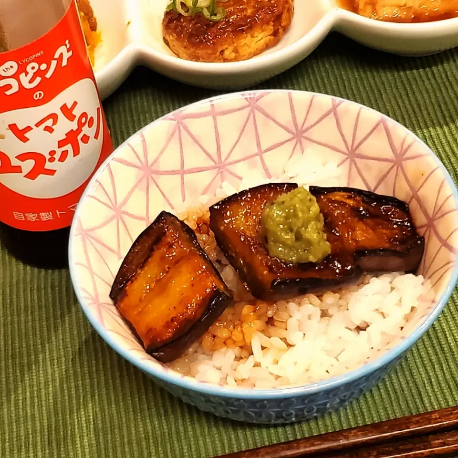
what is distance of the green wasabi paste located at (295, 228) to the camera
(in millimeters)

266 mm.

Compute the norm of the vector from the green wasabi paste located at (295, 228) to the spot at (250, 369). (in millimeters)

roughly 45 mm

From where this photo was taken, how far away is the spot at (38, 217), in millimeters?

Roughly 298 mm from the viewpoint.

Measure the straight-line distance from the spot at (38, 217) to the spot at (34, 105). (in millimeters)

Close to 45 mm.

